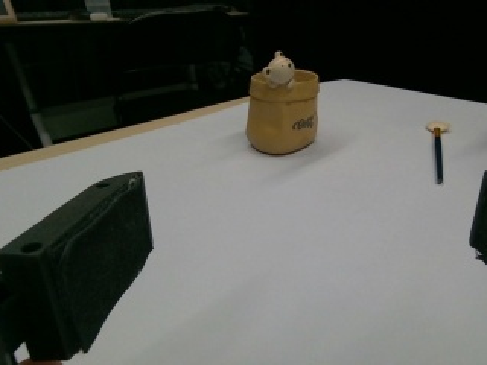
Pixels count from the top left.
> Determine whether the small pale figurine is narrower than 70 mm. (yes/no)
yes
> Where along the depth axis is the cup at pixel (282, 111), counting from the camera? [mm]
344
